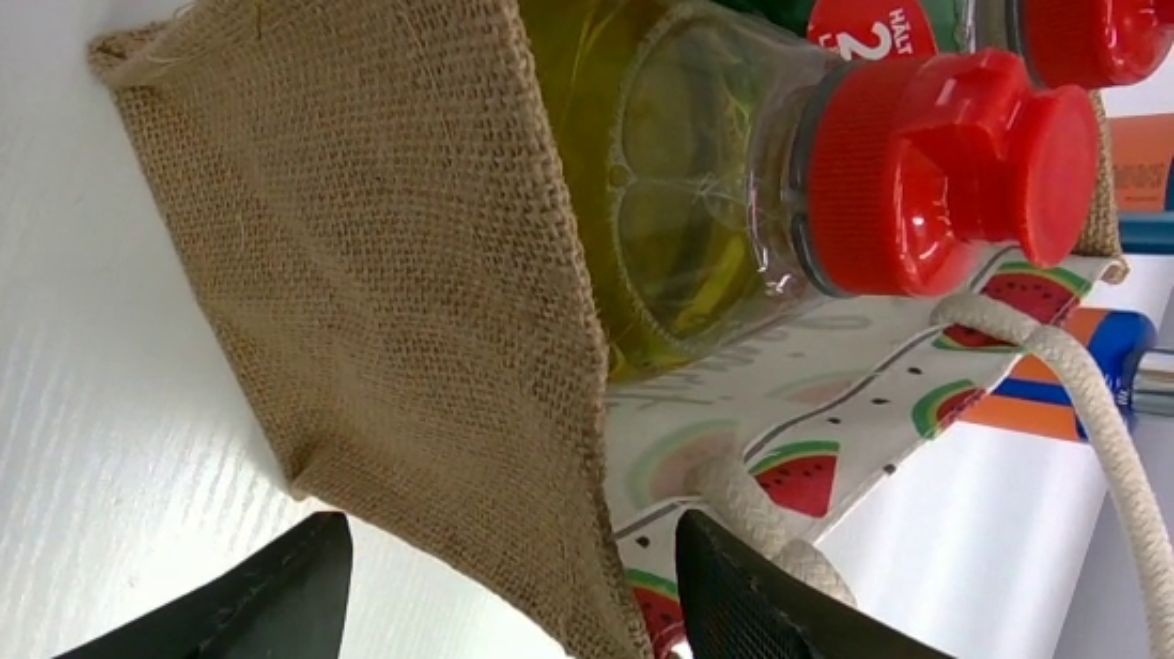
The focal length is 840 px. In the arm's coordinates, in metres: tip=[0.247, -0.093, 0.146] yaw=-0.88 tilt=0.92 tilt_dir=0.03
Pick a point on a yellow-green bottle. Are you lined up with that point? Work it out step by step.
Yellow-green bottle: pixel (661, 167)
Spot straight below the gripper: (234, 423)
Gap right in the image ≈ 0.006 m
Gap up in the image ≈ 0.061 m
Image right, in the arm's axes = (cos(yaw), sin(yaw)) = (cos(-0.88), sin(-0.88)) = (0.637, -0.771)
Image up, in the arm's axes = (-sin(yaw), cos(yaw)) = (0.771, 0.637)
Move = gap right · image right + gap up · image up = 0.006 · (0.637, -0.771) + 0.061 · (0.771, 0.637) = (0.051, 0.034) m
New position = tip + move = (0.247, -0.093) + (0.051, 0.034) = (0.298, -0.059) m
Length of the move = √(0.051² + 0.034²) = 0.061 m
Lined up (within 0.02 m)? 0.061 ≥ 0.02, so no
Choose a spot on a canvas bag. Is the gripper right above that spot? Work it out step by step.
Canvas bag: pixel (383, 272)
Spot straight below the gripper: (234, 423)
Gap right in the image ≈ -0.002 m
Gap up in the image ≈ 0.046 m
Image right, in the arm's axes = (cos(yaw), sin(yaw)) = (cos(-0.88), sin(-0.88)) = (0.637, -0.771)
Image up, in the arm's axes = (-sin(yaw), cos(yaw)) = (0.771, 0.637)
Move = gap right · image right + gap up · image up = -0.002 · (0.637, -0.771) + 0.046 · (0.771, 0.637) = (0.034, 0.031) m
New position = tip + move = (0.247, -0.093) + (0.034, 0.031) = (0.281, -0.062) m
Length of the move = √(0.034² + 0.031²) = 0.046 m
Lined up (within 0.02 m)? 0.046 ≥ 0.02, so no
